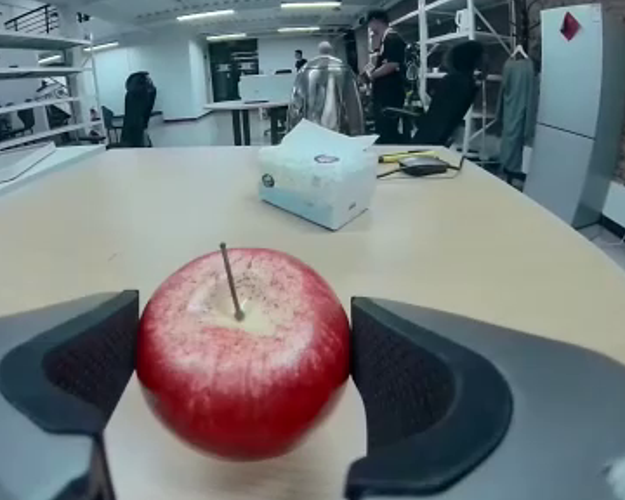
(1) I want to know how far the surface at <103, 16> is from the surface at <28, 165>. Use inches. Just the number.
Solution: 191.1
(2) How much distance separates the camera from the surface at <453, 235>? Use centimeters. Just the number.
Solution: 31.0
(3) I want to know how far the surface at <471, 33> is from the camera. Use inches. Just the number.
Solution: 73.3
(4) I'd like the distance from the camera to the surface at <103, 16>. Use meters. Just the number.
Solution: 2.285
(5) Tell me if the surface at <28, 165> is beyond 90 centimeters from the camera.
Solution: No.
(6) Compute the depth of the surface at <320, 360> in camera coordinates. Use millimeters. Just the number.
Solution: 79
